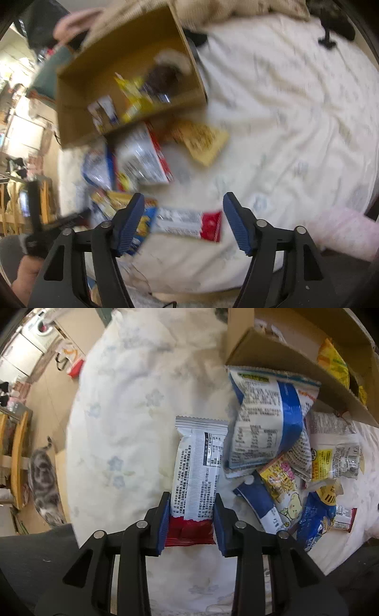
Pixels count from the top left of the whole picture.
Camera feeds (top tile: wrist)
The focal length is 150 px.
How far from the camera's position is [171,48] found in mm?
233

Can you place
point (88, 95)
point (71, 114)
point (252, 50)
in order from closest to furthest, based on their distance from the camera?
point (252, 50), point (71, 114), point (88, 95)

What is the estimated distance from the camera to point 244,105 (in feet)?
0.659

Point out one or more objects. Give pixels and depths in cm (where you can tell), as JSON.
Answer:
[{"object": "beige blanket", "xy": [237, 9]}, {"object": "box", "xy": [78, 128], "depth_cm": 26.2}, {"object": "orange packet", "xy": [201, 141], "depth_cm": 19.6}]

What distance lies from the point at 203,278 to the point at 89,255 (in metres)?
0.260

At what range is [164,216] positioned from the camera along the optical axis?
0.665 feet

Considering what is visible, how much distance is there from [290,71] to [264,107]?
0.109 meters

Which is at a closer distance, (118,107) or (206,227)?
(206,227)

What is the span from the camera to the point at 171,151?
22.9 centimetres

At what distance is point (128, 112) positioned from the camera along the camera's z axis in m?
0.219

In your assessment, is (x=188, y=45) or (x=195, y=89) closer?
(x=188, y=45)

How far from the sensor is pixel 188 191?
0.203m

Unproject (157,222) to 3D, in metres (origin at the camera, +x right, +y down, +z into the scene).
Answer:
(-0.040, 0.098, 0.203)

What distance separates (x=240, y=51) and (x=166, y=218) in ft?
1.114

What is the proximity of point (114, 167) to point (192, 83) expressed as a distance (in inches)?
8.11

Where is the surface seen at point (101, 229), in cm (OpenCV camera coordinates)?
(-4.7, 4.1, 6.6)

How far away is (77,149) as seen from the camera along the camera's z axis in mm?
318

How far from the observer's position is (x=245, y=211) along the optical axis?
8.4 cm
